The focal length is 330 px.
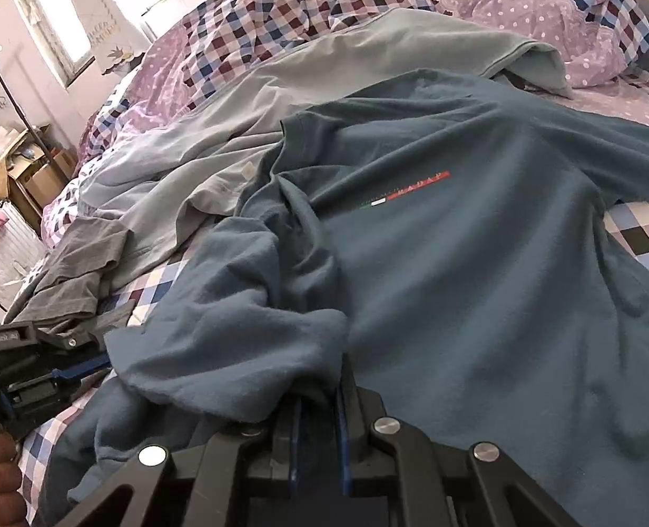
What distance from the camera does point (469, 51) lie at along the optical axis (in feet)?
1.054

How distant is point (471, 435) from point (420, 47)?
0.452 metres

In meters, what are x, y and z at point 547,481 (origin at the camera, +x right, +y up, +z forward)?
(0.082, -0.077, 0.076)

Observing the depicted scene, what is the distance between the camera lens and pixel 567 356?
10.8 cm

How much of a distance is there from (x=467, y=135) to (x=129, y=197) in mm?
479

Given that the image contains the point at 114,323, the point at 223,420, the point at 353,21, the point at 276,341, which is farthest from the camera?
the point at 353,21

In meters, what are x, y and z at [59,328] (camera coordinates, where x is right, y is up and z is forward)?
(-0.302, -0.070, 0.273)

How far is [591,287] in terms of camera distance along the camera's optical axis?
0.119 m

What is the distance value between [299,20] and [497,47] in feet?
1.407

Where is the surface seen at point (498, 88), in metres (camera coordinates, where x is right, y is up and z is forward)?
(0.150, 0.153, 0.221)

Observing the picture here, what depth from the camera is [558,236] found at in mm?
145

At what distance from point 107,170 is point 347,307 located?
0.525 m

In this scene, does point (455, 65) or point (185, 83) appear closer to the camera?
point (455, 65)

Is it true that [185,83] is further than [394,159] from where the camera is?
Yes

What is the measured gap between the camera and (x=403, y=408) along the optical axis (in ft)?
0.421

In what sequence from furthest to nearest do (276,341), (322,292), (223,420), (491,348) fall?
(322,292) > (491,348) > (276,341) > (223,420)

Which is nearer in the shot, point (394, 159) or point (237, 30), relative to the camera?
point (394, 159)

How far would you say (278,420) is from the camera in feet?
0.265

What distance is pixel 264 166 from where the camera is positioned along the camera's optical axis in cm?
29.8

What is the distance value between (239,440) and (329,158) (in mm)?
262

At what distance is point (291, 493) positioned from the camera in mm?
62

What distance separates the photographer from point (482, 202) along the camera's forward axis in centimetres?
18.1

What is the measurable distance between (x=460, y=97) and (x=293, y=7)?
0.526 m
